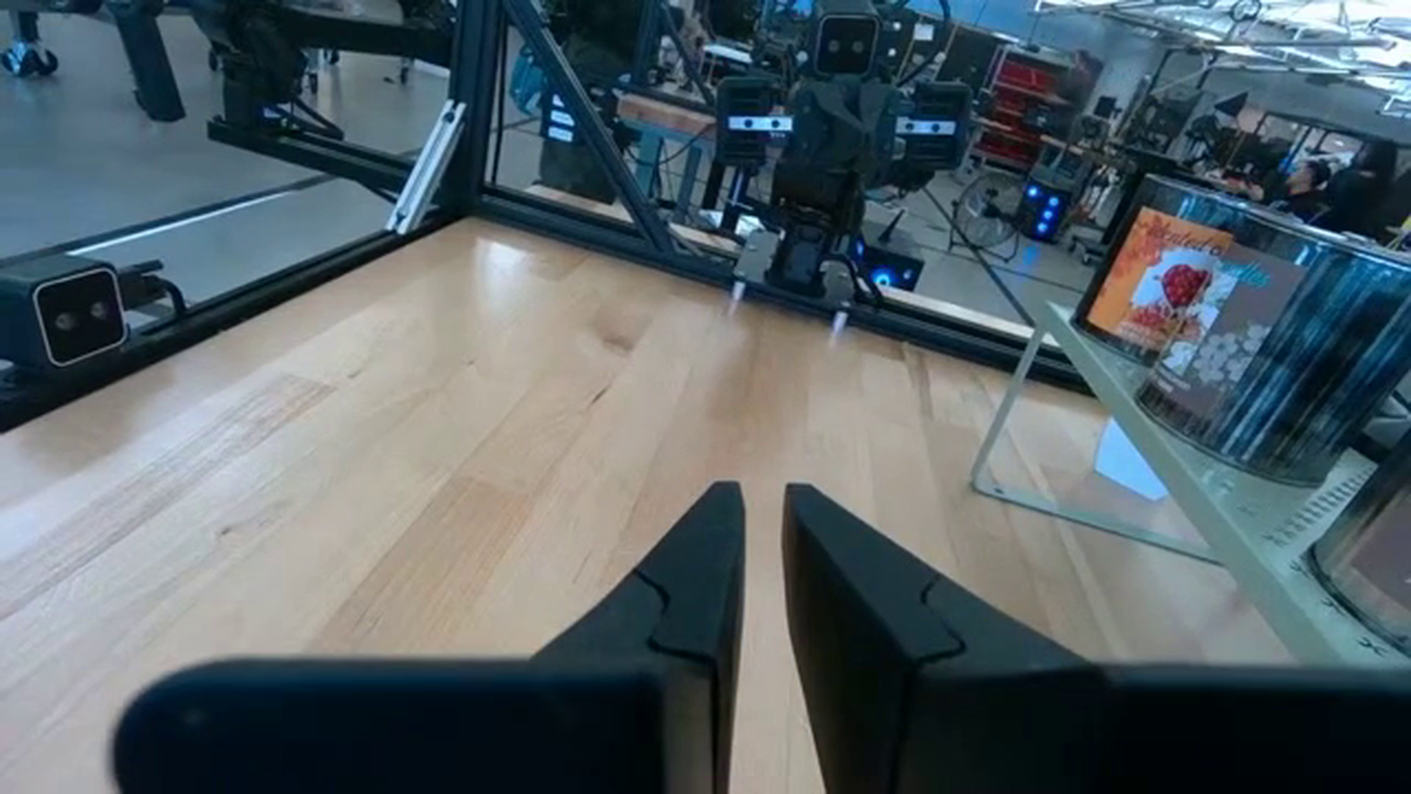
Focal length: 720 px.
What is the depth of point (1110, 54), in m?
3.853
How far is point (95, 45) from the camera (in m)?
2.706
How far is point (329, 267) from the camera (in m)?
0.553
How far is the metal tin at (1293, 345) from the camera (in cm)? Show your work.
Physical size ≈ 8.9 cm
Edge pixels: (1225, 460), (1354, 244)
Apparent size = √((1354 − 1225)² + (460 − 244)²) = 252 px
Depth = focal length × physical size ÷ apparent size = 720 × 8.9 ÷ 252 = 25.4 cm
